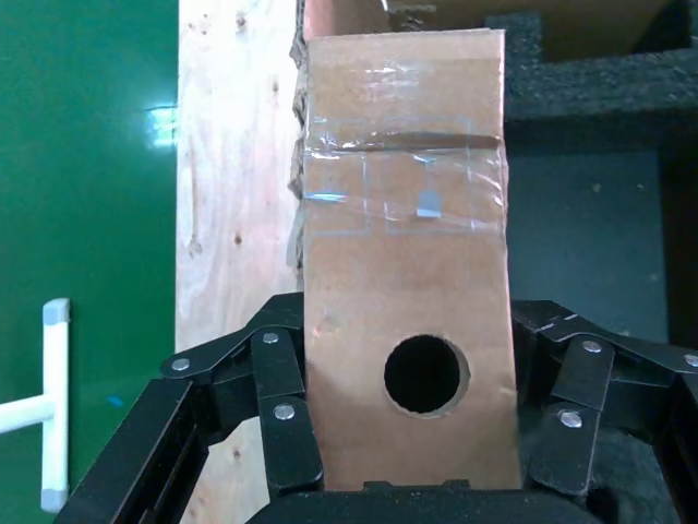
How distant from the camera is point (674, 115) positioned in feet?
0.833

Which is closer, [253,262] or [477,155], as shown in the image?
[477,155]

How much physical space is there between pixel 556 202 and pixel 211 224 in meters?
0.272

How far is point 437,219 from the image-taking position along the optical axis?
0.403 ft

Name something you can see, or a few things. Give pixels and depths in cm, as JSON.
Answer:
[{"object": "box", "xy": [404, 262], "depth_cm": 12.2}]

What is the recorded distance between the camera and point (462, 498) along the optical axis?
0.070 m

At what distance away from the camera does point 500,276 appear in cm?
12.0

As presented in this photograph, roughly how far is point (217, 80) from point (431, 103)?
1.044 ft

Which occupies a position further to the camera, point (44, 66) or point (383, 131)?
point (44, 66)

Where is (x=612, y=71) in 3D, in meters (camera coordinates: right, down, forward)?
(0.142, -0.102, 0.251)

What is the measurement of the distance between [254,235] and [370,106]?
0.271 metres

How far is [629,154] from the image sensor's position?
1.097ft

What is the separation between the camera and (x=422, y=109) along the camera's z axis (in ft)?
0.411

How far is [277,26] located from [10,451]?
0.768 meters

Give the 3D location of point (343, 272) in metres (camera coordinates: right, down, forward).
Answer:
(-0.002, 0.003, 0.123)

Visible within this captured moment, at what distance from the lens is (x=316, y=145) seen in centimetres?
12.7

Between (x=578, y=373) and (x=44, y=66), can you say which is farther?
(x=44, y=66)

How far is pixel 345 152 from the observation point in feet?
0.414
